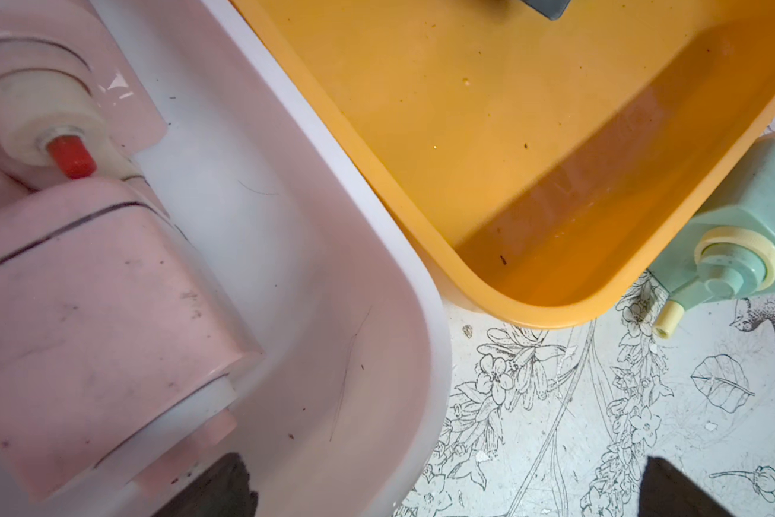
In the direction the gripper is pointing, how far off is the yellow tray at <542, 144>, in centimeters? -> 18.6 cm.
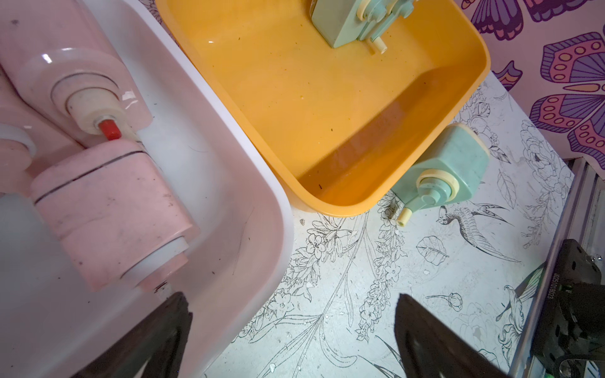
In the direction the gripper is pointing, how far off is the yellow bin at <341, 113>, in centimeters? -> 21.4 cm.
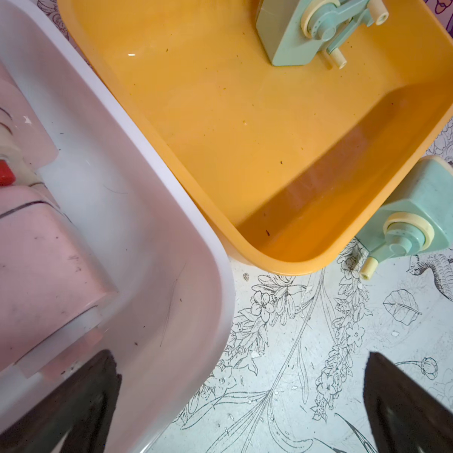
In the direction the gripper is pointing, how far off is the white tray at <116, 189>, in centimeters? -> 12.3 cm.
